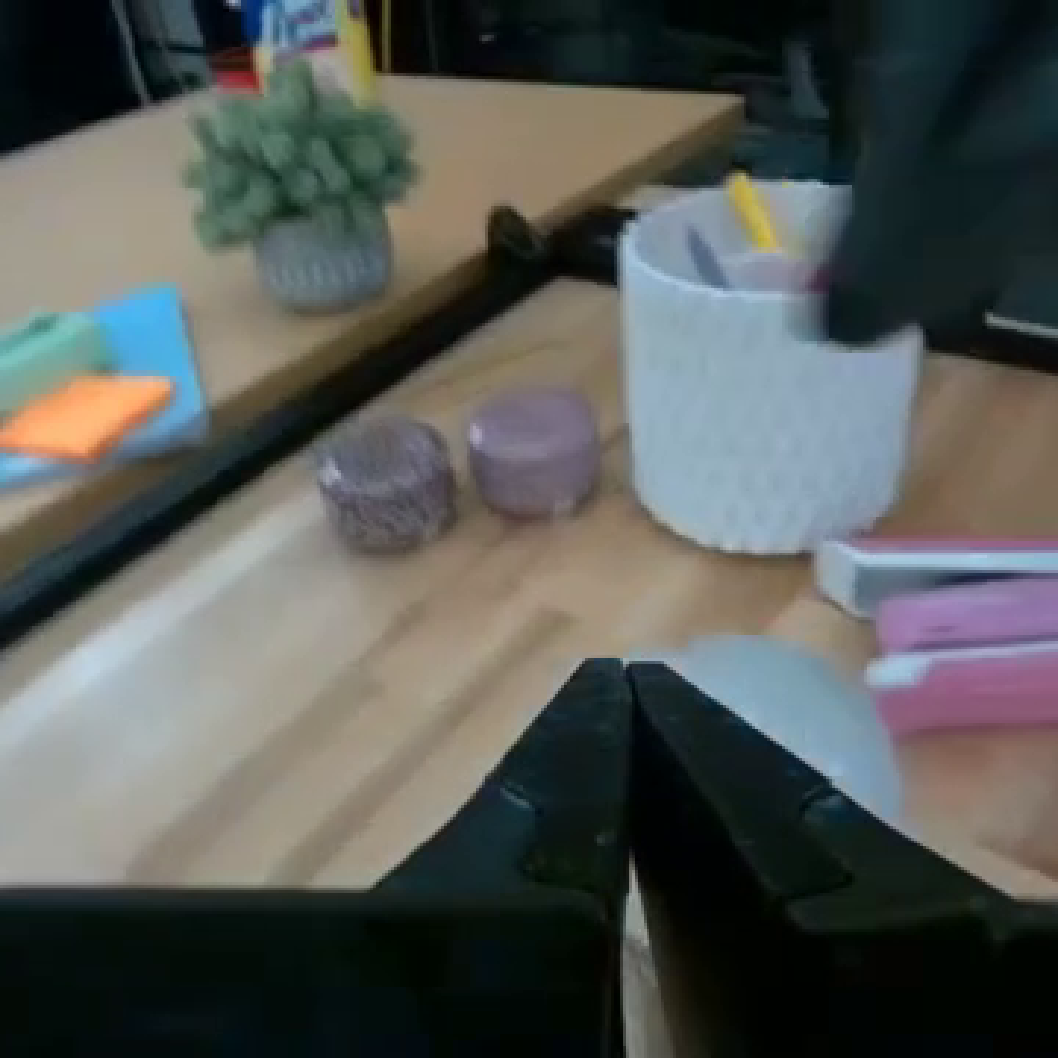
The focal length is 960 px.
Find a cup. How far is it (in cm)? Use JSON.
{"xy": [762, 374], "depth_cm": 35.1}
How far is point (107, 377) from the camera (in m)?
0.566
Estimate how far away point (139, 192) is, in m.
0.923
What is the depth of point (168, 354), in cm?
59.2
